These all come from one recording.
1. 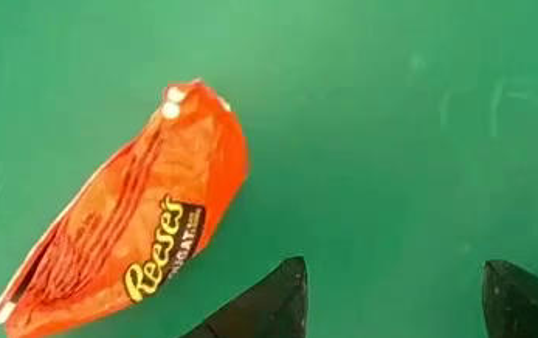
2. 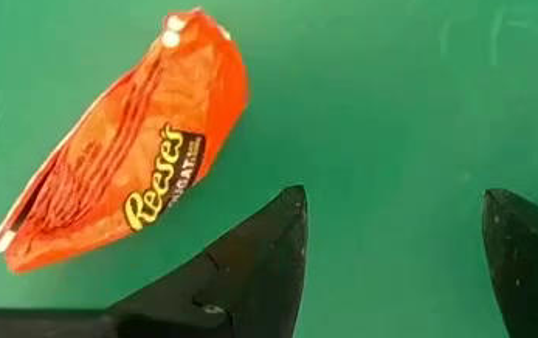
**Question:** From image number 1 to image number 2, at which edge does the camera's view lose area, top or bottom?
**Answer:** Top.

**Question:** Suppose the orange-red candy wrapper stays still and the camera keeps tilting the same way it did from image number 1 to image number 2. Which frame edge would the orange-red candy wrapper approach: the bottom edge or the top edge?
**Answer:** The top edge.

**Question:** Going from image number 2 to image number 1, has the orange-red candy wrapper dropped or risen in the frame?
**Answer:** Dropped.

